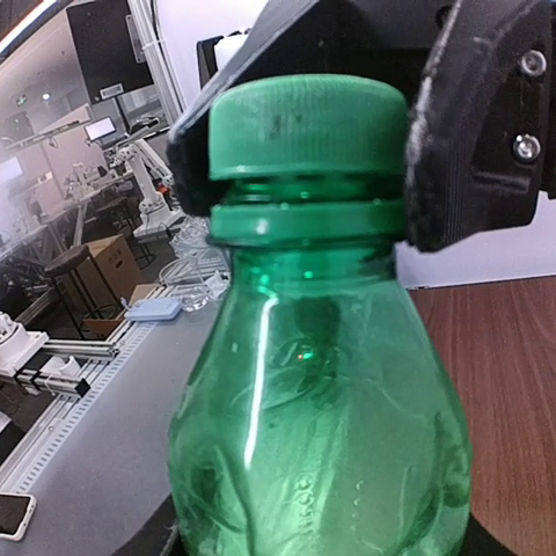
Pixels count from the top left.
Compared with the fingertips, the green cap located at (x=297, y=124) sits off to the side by 0.1 in to the left.
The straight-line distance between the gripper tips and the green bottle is 2.3 in.
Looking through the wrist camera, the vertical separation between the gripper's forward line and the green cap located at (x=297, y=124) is 3.4 in up.
